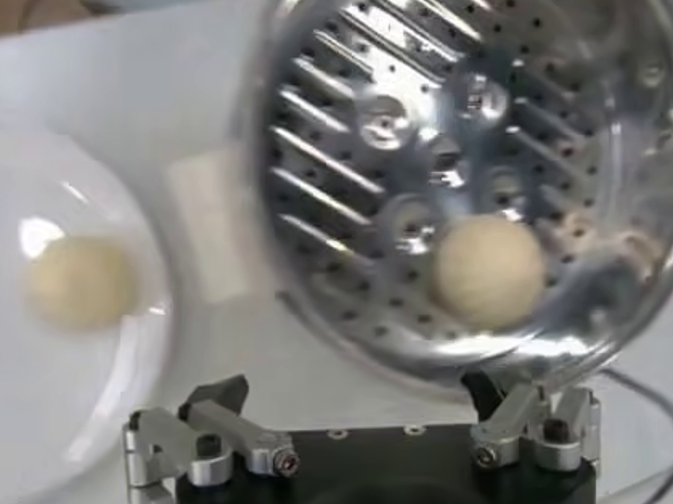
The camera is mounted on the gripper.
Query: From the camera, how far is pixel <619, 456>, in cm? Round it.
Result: Pixel <619, 456> sits about 58 centimetres away.
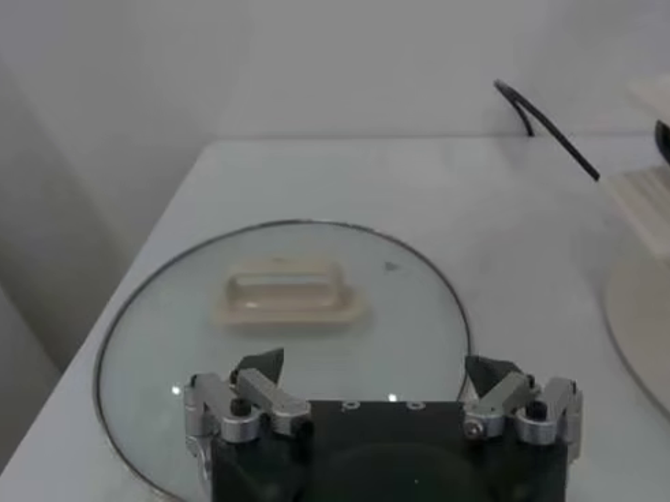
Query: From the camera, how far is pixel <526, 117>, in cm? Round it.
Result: Pixel <526, 117> sits about 59 centimetres away.
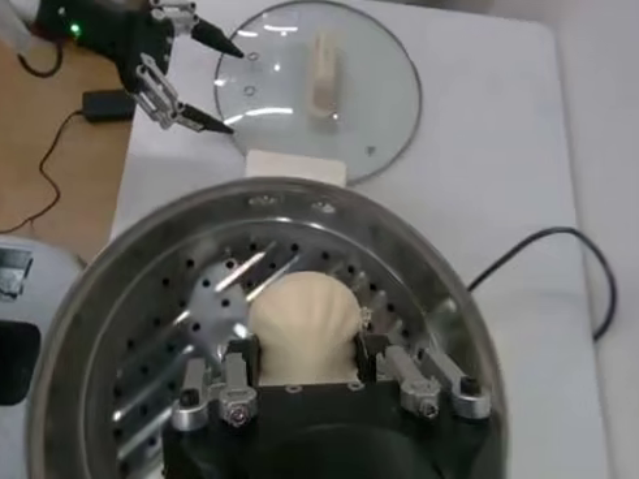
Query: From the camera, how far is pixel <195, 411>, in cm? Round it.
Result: Pixel <195, 411> sits about 14 centimetres away.
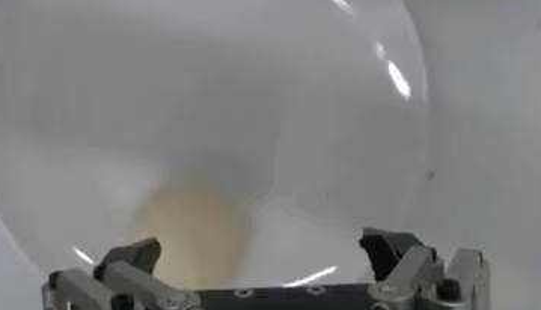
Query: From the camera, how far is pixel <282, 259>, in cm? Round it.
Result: Pixel <282, 259> sits about 38 centimetres away.
